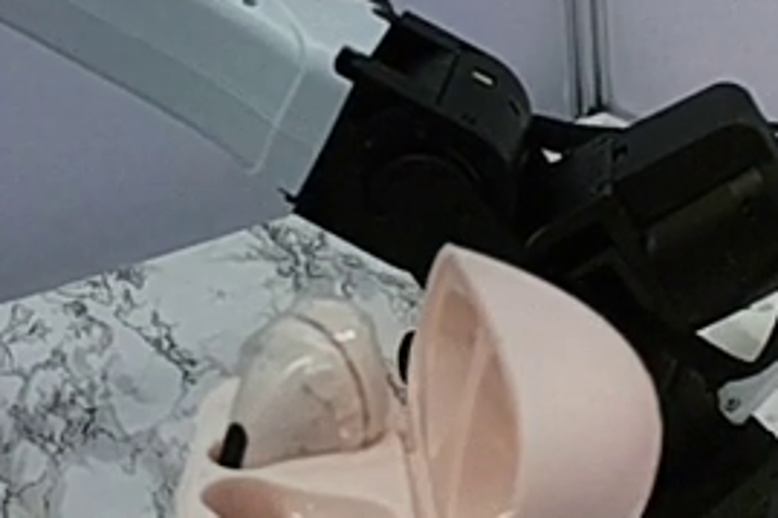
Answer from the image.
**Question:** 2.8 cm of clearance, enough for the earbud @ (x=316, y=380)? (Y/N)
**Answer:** Y.

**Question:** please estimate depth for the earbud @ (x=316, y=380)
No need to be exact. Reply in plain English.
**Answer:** The camera is separated from the earbud @ (x=316, y=380) by 9 cm.

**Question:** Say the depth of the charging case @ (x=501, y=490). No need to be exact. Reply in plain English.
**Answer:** In camera coordinates, the charging case @ (x=501, y=490) has a depth of 7 cm.

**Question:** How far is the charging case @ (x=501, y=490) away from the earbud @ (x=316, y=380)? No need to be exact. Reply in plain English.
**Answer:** The Euclidean distance from the charging case @ (x=501, y=490) to the earbud @ (x=316, y=380) measures 2 cm.

